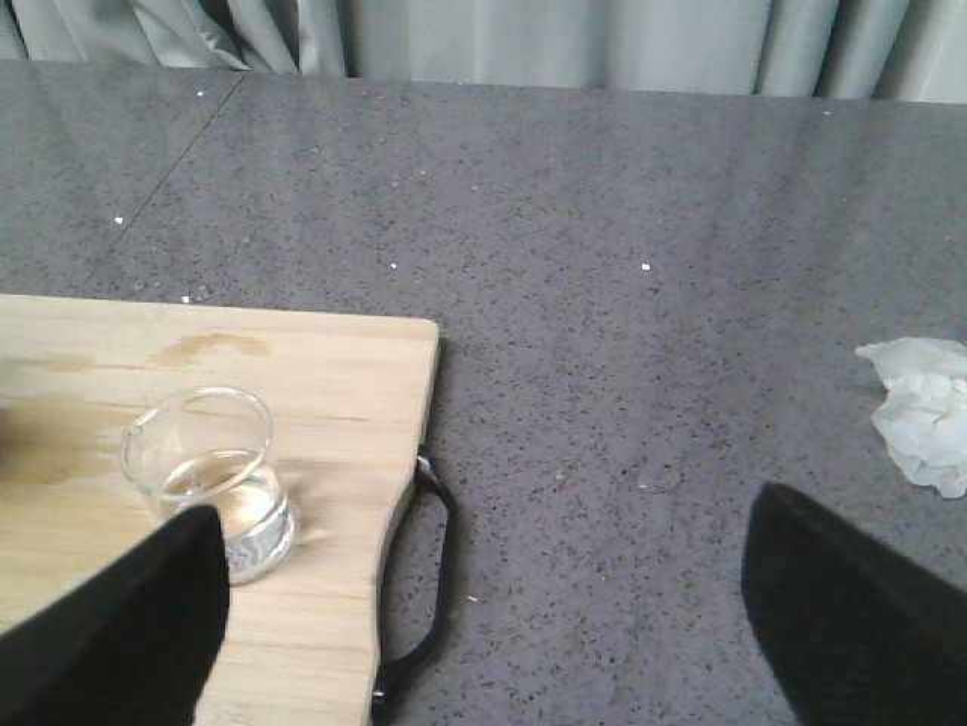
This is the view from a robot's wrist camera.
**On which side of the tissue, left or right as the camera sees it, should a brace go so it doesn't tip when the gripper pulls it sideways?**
left

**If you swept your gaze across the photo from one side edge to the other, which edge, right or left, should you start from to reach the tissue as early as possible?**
right

